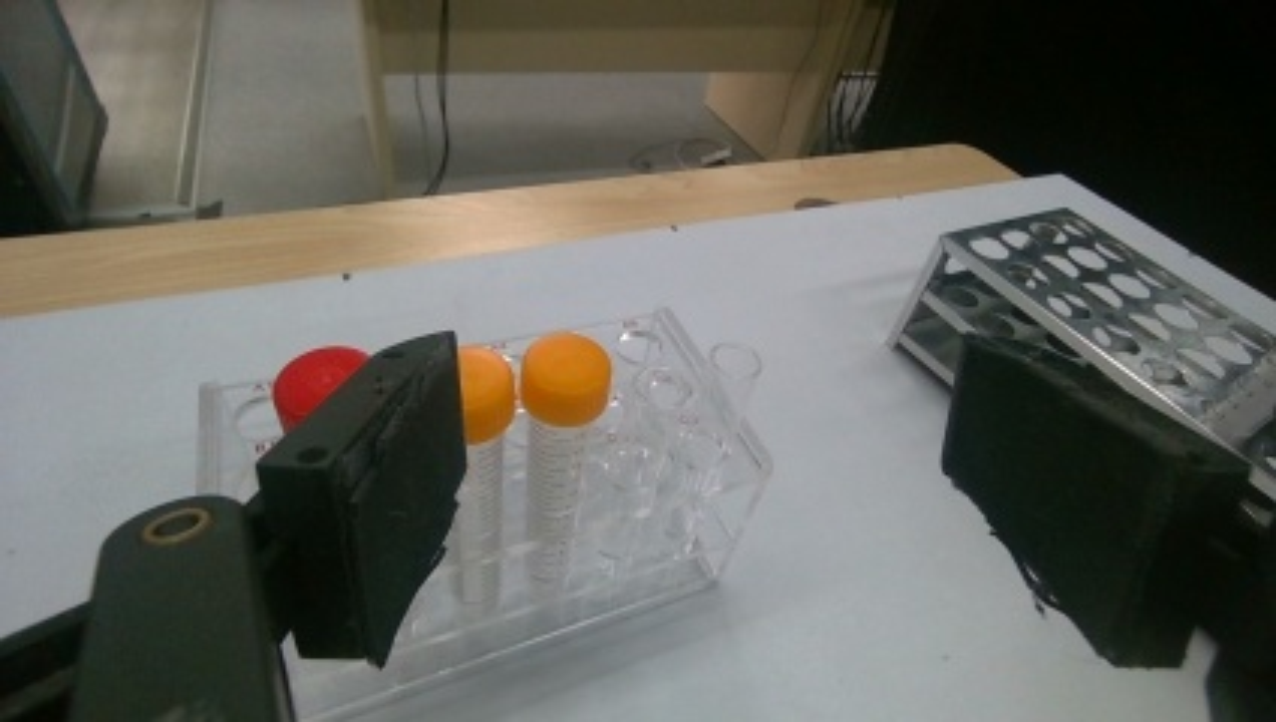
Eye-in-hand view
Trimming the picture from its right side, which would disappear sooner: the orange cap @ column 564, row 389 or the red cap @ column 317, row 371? the orange cap
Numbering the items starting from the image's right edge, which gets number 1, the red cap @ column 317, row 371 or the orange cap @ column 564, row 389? the orange cap
